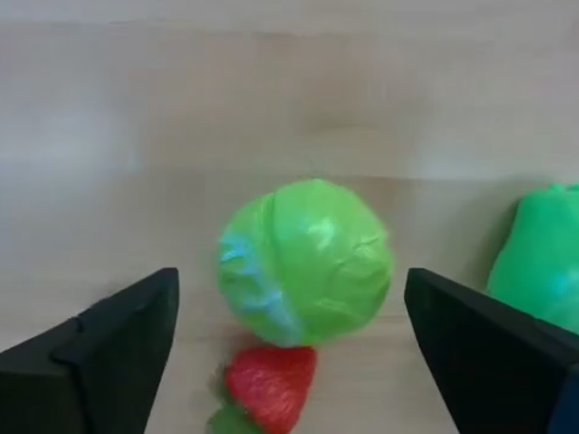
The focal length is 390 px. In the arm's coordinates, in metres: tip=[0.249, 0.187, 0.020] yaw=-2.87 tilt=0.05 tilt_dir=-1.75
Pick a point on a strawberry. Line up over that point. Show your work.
Strawberry: at (269, 386)
Spot straight below the gripper: (302, 288)
Error right in the picture ≈ -0.009 m
Error up in the picture ≈ -0.043 m
Picture right, in the arm's axes = (cos(yaw), sin(yaw)) = (cos(-2.87), sin(-2.87)) = (-0.963, -0.268)
Picture up, in the arm's axes = (-sin(yaw), cos(yaw)) = (0.268, -0.963)
Move = error right × picture right + error up × picture up = -0.009 × (-0.963, -0.268) + (-0.043) × (0.268, -0.963) = (-0.003, 0.044) m
Goal = tip + move = (0.249, 0.187) + (-0.003, 0.044) = (0.246, 0.231) m
Length of the move = √((-0.003)² + 0.044²) = 0.044 m
Already lined up (within 0.02 m)? 0.044 ≥ 0.02, so no
